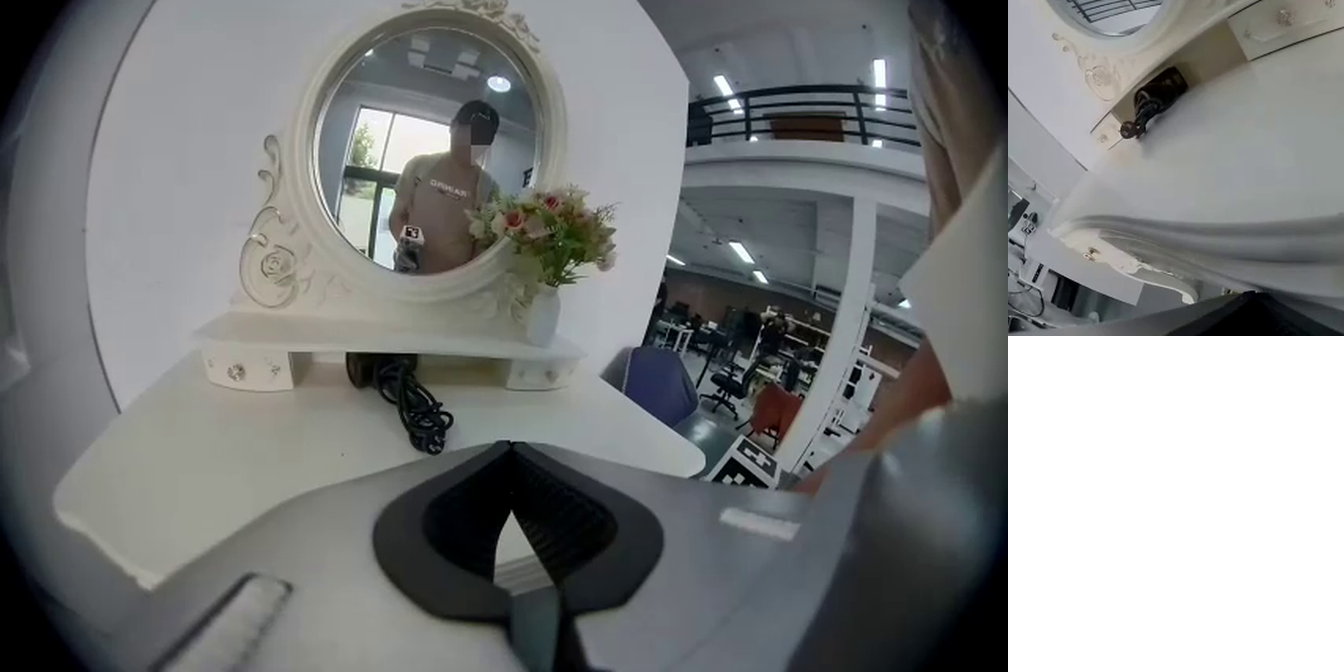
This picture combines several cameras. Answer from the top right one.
Input: Now determine: the spot at (1135, 124) or the spot at (1169, 79), which is farther from the camera? Answer in a sentence.
Output: The spot at (1169, 79) is deeper.
Input: What's the distance to the spot at (1204, 52) from the camera position? Tell me briefly.
Output: 15.6 inches, roughly.
Input: Does the spot at (1106, 272) or the spot at (1133, 110) sit farther from the camera? Tell me briefly.
Output: The spot at (1106, 272), I'd say.
Input: From the camera, how far is the spot at (1093, 116)? Tell me briefly.
Output: Close to 31.2 inches.
